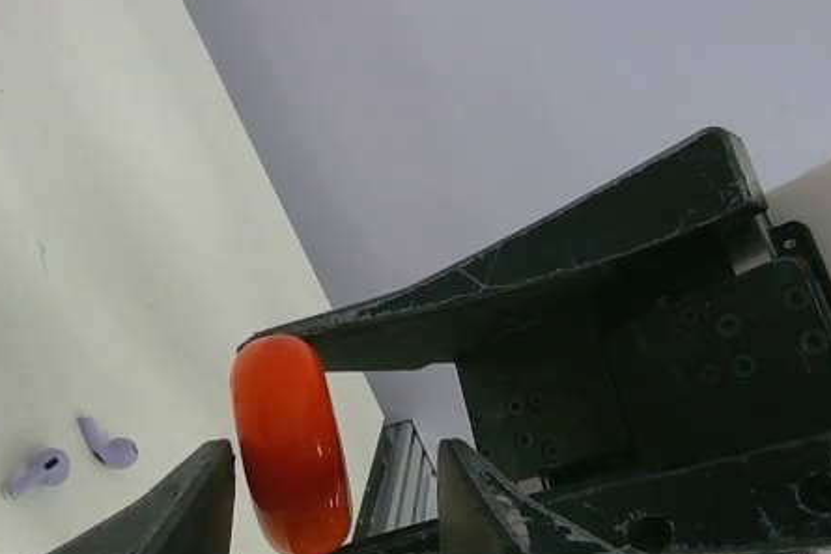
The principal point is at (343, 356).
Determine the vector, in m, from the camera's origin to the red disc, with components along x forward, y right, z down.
(0.141, -0.011, 0.015)
